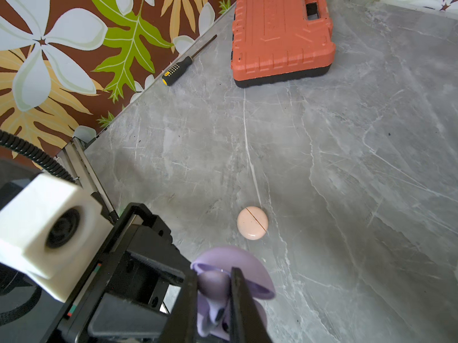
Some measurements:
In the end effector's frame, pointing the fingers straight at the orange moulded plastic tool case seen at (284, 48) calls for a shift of 140 mm to the right and 120 mm up.
